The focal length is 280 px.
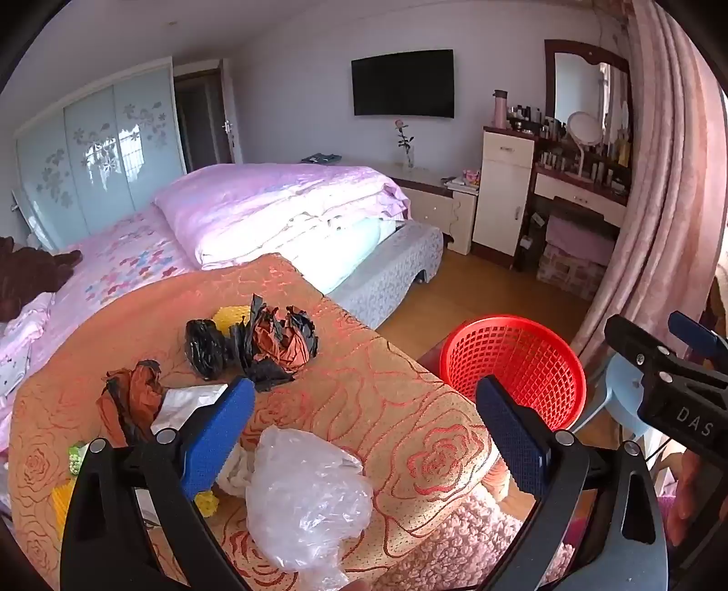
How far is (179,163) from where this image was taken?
261.9 centimetres

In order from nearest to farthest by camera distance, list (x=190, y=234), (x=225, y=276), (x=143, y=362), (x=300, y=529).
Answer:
1. (x=300, y=529)
2. (x=143, y=362)
3. (x=225, y=276)
4. (x=190, y=234)

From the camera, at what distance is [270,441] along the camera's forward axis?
0.141 metres

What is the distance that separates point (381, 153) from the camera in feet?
6.971

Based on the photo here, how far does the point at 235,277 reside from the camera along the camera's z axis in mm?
408

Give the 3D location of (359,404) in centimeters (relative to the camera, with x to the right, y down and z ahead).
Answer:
(-0.4, 8.9, 23.3)

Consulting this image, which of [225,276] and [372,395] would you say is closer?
[372,395]

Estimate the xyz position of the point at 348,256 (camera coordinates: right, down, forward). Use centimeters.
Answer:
(-5.4, -16.0, 96.8)

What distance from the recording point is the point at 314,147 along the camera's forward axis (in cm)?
259.0

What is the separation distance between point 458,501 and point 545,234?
1.580 m

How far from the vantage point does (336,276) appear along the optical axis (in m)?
0.954

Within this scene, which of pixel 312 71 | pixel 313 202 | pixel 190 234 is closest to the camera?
pixel 190 234

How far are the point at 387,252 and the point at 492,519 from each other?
39.57 inches

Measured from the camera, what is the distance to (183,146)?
104.08 inches

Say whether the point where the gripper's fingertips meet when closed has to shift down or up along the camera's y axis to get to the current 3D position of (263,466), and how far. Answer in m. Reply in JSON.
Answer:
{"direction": "down", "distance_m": 0.056}

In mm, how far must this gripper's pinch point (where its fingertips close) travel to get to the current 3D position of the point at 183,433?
85

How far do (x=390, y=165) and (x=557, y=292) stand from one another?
1538 mm

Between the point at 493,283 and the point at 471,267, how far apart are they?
0.183 meters

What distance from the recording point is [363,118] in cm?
202.5

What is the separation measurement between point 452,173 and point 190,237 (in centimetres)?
175.0

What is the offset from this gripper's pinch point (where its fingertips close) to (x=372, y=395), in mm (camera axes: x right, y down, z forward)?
(8, 48, 110)

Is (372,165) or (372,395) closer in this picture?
(372,395)

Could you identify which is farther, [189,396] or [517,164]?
[517,164]

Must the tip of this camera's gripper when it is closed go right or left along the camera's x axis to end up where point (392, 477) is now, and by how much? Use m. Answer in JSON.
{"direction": "right", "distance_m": 0.021}

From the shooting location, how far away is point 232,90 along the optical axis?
9.648 feet

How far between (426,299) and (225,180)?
3.702 ft

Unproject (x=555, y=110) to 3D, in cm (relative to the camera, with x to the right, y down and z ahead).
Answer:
(113.6, -114.3, 107.1)
